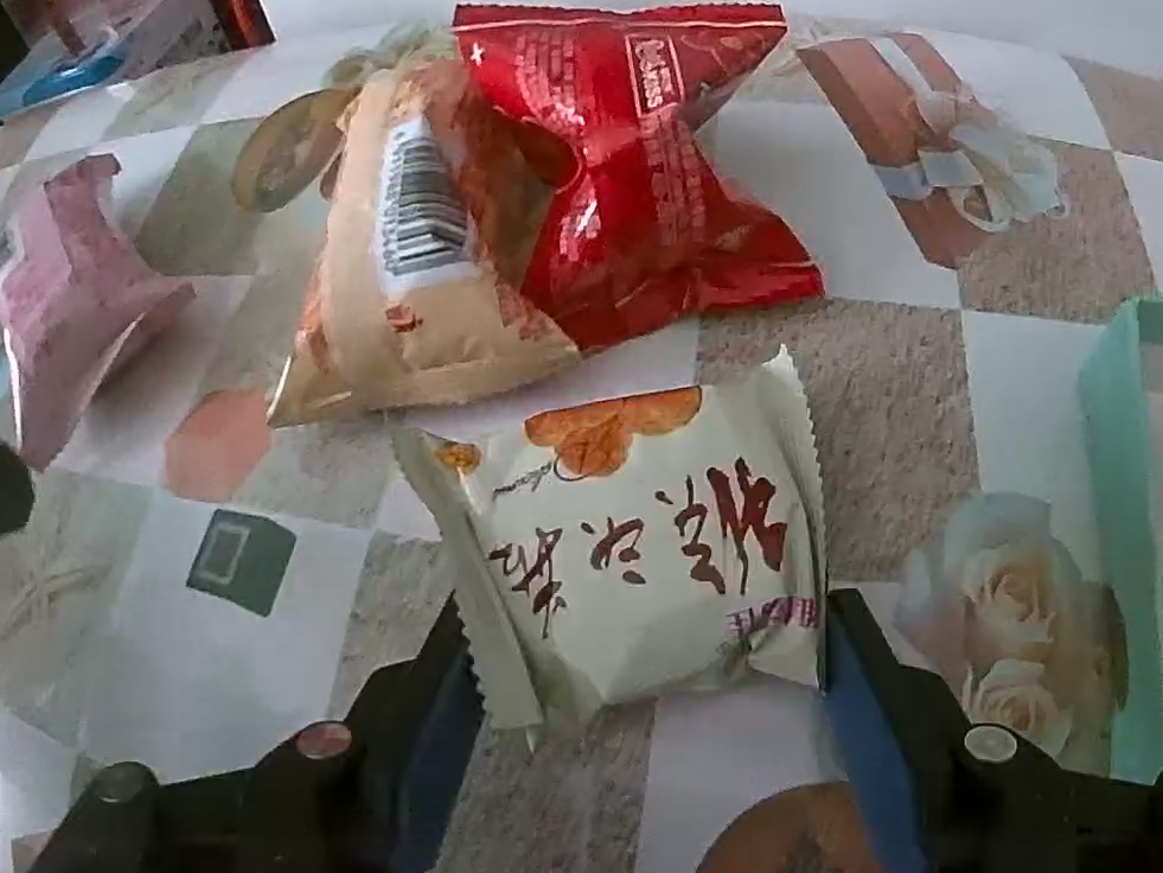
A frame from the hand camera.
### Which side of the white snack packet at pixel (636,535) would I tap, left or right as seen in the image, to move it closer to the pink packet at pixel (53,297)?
Right.

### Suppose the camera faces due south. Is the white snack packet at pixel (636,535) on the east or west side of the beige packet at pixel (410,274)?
West.

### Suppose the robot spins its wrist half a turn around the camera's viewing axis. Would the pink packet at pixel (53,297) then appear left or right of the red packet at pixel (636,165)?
Right.

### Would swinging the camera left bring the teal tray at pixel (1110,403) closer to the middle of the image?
No.

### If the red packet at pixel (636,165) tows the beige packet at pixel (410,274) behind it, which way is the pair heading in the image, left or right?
Right.

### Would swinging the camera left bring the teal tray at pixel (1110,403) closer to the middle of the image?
No.

